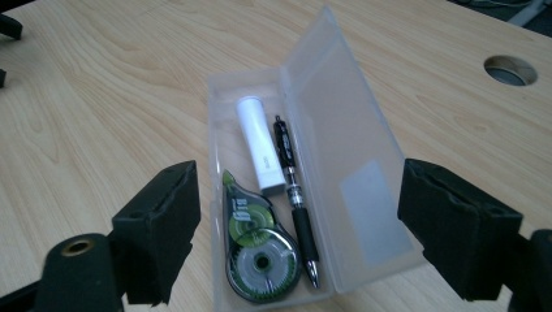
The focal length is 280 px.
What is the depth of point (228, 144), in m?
0.253
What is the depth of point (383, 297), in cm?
18.1
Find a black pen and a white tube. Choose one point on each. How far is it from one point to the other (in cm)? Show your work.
Black pen: pixel (296, 200), depth ≈ 20.7 cm
White tube: pixel (259, 143), depth ≈ 22.7 cm
Offset across the image ≈ 5.1 cm
Depth offset = 22.7 - 20.7 = 2.0 cm
Distance = sqrt(offset across the image^2 + depth offset^2) = sqrt(5.1^2 + 2.0^2) = 5.5 cm
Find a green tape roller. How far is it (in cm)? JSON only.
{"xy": [257, 245], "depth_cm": 18.7}
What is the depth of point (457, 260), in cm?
7.1
